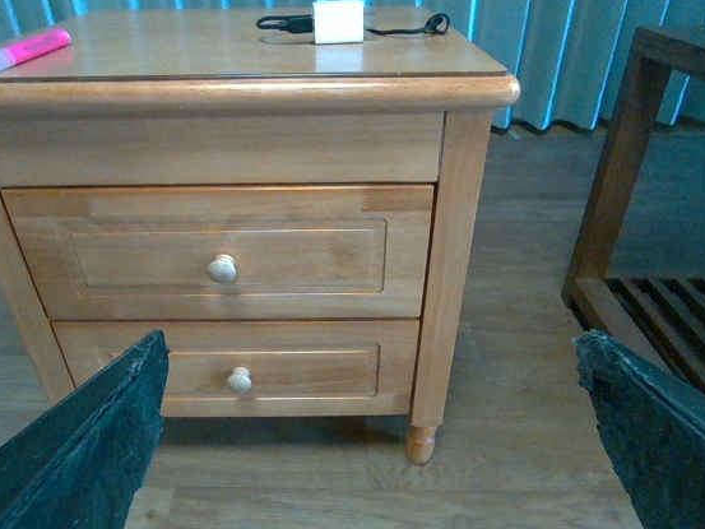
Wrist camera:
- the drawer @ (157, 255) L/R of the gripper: left
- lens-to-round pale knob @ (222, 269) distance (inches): 18
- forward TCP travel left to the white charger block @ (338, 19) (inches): 17
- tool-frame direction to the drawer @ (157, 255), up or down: down
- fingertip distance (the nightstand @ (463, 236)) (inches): 15
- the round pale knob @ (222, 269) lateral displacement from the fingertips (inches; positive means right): -4
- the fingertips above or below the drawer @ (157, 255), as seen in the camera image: below
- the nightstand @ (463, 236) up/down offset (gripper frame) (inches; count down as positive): 6
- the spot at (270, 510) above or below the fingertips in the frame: below
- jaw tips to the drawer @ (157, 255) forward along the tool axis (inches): 12
